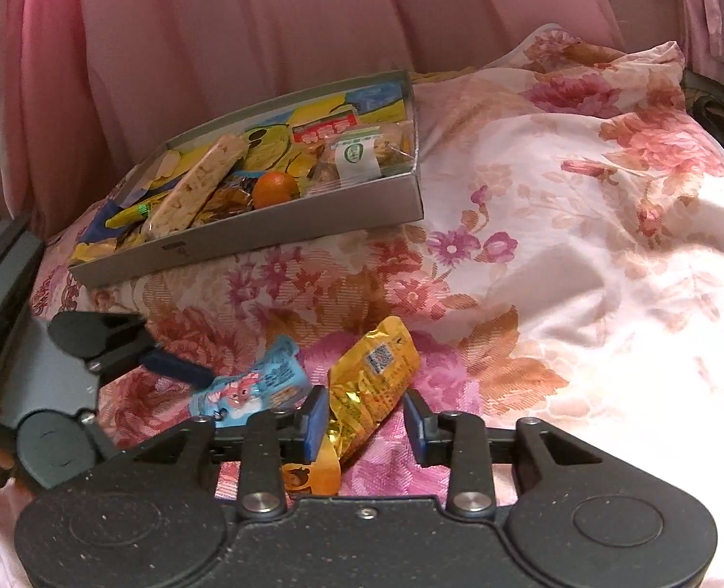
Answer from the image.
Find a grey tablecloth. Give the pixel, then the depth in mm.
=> The camera can't see the grey tablecloth from here.
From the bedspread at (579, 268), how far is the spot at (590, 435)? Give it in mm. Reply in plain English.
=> The bedspread at (579, 268) and the spot at (590, 435) sit about 102 mm from each other.
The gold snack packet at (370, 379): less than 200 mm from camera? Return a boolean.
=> true
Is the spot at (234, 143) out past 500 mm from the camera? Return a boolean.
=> false
